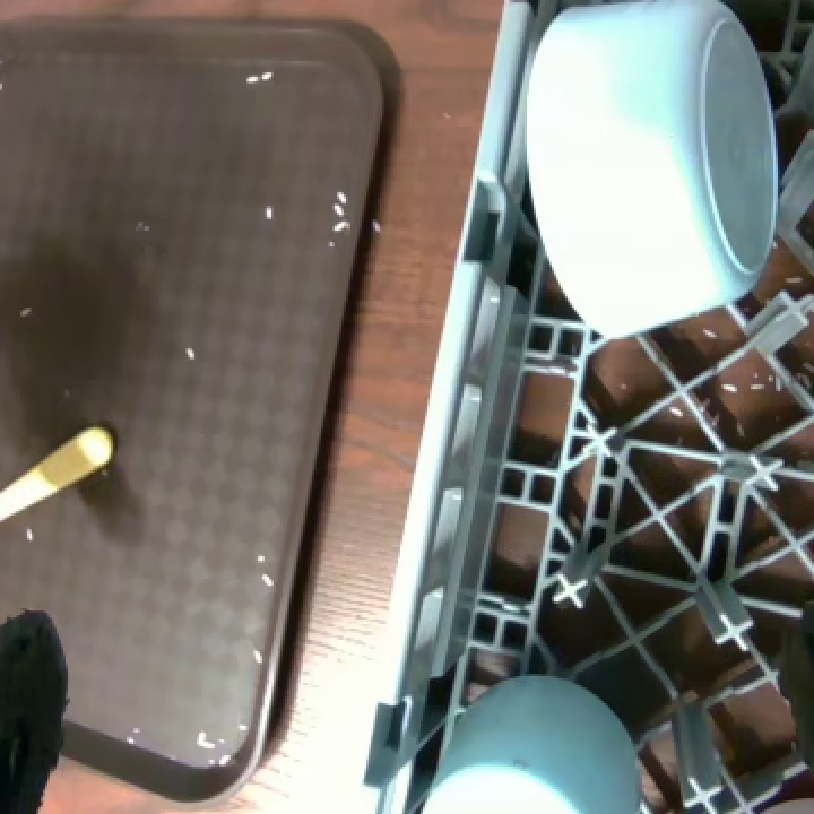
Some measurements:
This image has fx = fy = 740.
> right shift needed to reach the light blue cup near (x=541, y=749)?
Yes.
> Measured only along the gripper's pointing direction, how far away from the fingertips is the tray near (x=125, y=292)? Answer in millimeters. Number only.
332
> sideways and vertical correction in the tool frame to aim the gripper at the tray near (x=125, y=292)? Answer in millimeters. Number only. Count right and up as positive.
[-165, -44]
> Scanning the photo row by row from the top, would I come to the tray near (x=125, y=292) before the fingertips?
Yes.
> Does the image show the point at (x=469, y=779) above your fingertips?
No.
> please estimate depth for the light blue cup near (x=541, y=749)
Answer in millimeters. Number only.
228
